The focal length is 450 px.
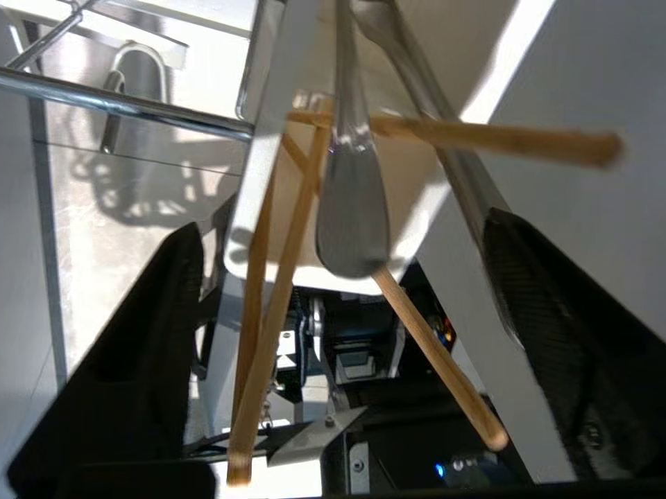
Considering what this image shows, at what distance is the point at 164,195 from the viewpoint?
78.8cm

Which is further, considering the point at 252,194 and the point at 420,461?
the point at 420,461

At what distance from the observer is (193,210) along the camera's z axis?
82.2cm

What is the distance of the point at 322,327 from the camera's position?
77.3cm

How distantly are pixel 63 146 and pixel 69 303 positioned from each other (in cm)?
36.1

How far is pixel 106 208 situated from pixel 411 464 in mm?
660

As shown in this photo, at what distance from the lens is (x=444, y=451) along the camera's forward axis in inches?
17.28

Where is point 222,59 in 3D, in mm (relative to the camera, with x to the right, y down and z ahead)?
(-173, -293, 685)

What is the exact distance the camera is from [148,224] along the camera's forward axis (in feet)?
2.69

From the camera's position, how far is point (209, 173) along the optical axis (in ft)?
2.55

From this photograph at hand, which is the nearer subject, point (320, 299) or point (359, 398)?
point (359, 398)

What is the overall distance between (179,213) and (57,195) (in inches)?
8.03

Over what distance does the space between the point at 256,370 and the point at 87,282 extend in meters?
0.87

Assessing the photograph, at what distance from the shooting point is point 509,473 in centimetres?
40.3

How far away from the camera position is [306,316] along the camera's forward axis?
2.471ft

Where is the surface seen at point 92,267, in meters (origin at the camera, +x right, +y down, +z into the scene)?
(-0.475, 0.035, 0.856)

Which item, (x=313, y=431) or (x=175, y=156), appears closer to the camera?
(x=313, y=431)

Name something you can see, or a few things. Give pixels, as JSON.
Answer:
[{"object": "chopsticks", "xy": [276, 305]}, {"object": "chrome rack rail", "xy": [79, 93]}]
